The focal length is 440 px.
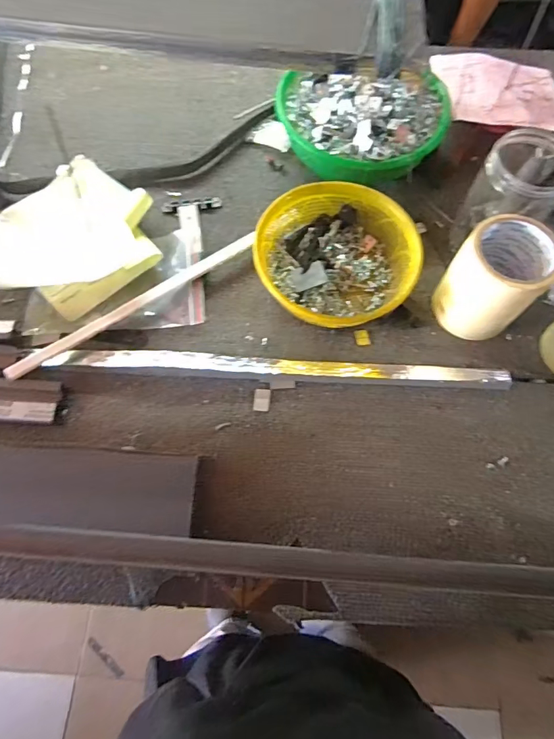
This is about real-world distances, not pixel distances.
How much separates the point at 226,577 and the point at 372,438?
216 millimetres

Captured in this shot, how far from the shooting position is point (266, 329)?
0.547m

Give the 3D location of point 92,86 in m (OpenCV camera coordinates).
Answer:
(-0.309, -0.473, 0.736)

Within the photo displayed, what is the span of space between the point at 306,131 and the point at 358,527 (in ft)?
1.672

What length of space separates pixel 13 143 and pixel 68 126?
0.085 metres

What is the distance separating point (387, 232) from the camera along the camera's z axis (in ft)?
1.837

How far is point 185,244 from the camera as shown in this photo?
0.585 metres

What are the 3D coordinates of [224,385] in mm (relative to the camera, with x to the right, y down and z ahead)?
(-62, 19, 521)

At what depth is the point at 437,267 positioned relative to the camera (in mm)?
586

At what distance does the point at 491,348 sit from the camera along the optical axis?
54.3 centimetres

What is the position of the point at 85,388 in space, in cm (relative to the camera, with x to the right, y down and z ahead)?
(-22.6, 2.3, 52.0)

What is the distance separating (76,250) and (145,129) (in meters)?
0.275

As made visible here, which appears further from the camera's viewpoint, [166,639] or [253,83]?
[166,639]

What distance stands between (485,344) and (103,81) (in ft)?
2.433

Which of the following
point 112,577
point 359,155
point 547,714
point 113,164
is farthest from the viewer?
point 547,714

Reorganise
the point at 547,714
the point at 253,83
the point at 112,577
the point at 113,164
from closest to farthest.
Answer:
the point at 112,577
the point at 113,164
the point at 253,83
the point at 547,714

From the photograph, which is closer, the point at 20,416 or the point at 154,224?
the point at 20,416

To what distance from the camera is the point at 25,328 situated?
21.44 inches

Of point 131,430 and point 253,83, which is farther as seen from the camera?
point 253,83

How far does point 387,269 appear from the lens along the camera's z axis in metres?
0.565

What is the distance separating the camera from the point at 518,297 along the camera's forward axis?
0.452 meters

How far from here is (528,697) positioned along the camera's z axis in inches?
54.03

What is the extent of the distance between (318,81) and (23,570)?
0.713 m
